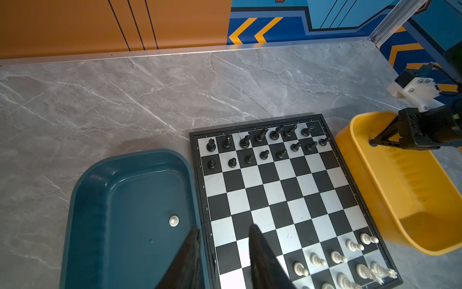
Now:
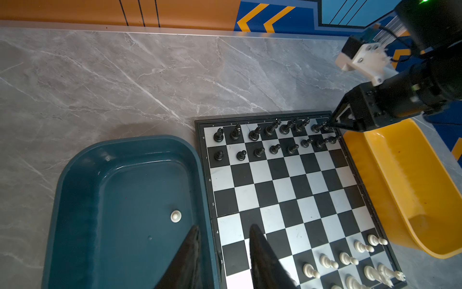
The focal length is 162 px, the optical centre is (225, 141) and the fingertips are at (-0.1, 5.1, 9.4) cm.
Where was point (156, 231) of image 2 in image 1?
[156, 235]
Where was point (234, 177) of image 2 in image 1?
[226, 183]
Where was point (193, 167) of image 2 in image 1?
[187, 176]
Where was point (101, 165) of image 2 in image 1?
[108, 178]
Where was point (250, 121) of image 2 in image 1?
[241, 129]
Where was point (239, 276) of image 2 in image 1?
[232, 274]
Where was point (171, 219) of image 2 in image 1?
[170, 224]
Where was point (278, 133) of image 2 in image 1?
[268, 139]
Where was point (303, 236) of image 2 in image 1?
[294, 236]
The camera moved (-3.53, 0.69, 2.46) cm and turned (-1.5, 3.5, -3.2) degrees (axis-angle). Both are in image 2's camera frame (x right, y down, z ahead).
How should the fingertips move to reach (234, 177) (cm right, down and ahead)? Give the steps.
Same point in image 1: (226, 183)
Lens distortion: small
Without the rotation = (226, 183) rotated by (1.5, -3.5, 3.2) degrees = (214, 178)
Shift in x = 214 - 234 = -20 px
Pixels from centre = 214 - 225 = -11 px
Depth = (focal length * move right - pixels from centre * move ahead) / shift = (162 * (-3.53) - (-11) * 2.46) / (-20) = (-571.86 - (-27.06)) / (-20) = -544.8 / (-20) = 27.2 cm
Right of the camera: about 1.4 cm
Down from the camera: about 5.5 cm
Offset = (right, down, depth) - fingertips = (1.4, 5.5, 27.2) - (-0.1, 5.1, 9.4) = (1.5, 0.4, 17.8) cm
Between the fingers? no
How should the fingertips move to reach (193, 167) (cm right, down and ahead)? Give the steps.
Same point in image 1: (187, 176)
Lens distortion: small
Without the rotation = (187, 176) rotated by (1.5, -3.5, 3.2) degrees = (175, 170)
Shift in x = 175 - 193 = -18 px
Pixels from centre = 175 - 225 = -50 px
Depth = (focal length * move right - pixels from centre * move ahead) / shift = (162 * (-3.53) - (-50) * 2.46) / (-18) = (-571.86 - (-123)) / (-18) = -448.86 / (-18) = 24.9 cm
Right of the camera: about -5.0 cm
Down from the camera: about 3.8 cm
Offset = (right, down, depth) - fingertips = (-5.0, 3.8, 24.9) - (-0.1, 5.1, 9.4) = (-4.9, -1.3, 15.5) cm
Between the fingers? no
